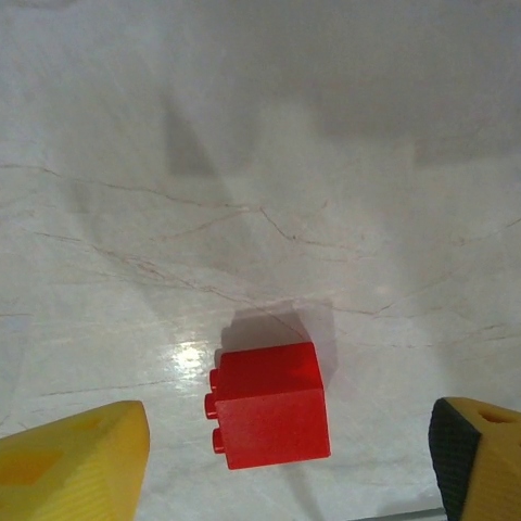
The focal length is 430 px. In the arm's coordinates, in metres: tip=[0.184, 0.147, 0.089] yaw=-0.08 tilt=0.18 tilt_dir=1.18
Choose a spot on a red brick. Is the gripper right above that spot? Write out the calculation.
Red brick: at (269, 403)
Going straight down, the gripper lands at: (278, 294)
Error right in the picture ≈ -0.005 m
Error up in the picture ≈ -0.029 m
Picture right, in the arm's axes = (cos(yaw), sin(yaw)) = (cos(-0.08), sin(-0.08)) = (0.997, -0.080)
Picture up, in the arm's axes = (-sin(yaw), cos(yaw)) = (0.080, 0.997)
Move = error right × picture right + error up × picture up = -0.005 × (0.997, -0.080) + (-0.029) × (0.080, 0.997) = (-0.007, -0.029) m
Goal = tip + move = (0.184, 0.147) + (-0.007, -0.029) = (0.177, 0.118) m
Distance to move = √((-0.007)² + (-0.029)²) = 0.030 m
Lined up (within 0.02 m)? 0.030 ≥ 0.02, so no
